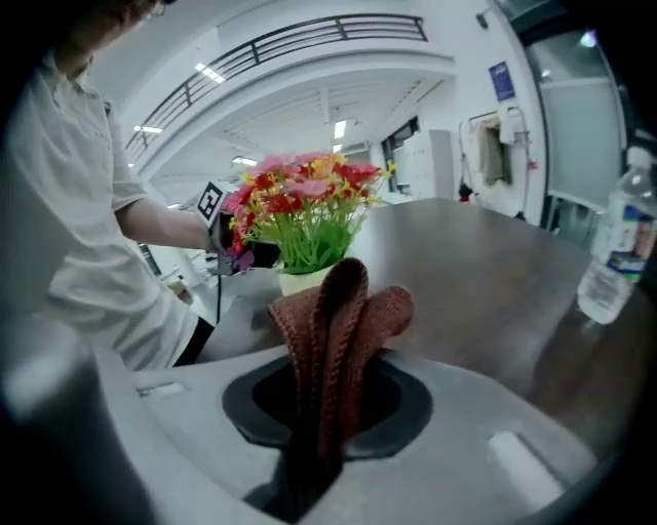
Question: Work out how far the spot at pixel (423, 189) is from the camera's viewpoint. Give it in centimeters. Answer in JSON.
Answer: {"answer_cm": 262.1}

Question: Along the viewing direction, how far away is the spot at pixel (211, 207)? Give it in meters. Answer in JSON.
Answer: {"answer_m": 0.217}

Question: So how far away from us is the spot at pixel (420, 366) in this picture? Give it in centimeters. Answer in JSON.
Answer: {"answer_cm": 7.0}

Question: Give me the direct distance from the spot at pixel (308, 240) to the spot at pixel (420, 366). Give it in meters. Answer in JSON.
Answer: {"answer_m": 0.141}

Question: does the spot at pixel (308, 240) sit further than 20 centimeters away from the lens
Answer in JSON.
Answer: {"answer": false}

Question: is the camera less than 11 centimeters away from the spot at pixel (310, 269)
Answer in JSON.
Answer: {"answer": false}

